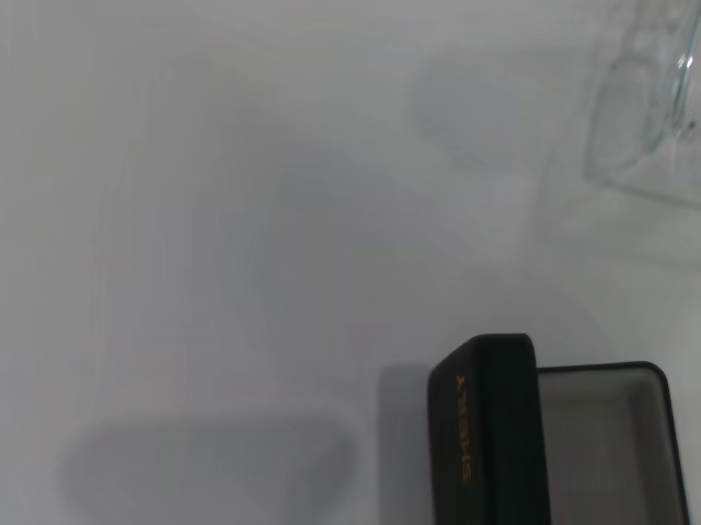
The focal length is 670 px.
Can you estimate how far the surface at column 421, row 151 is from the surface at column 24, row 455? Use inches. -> 8.0 inches
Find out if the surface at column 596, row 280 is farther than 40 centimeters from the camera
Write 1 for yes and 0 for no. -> 0
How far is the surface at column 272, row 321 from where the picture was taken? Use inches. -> 10.9 inches
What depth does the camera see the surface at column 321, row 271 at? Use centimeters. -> 28.1 centimeters
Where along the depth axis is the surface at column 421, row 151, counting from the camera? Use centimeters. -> 29.3 centimeters
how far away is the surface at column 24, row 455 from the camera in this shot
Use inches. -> 10.4 inches
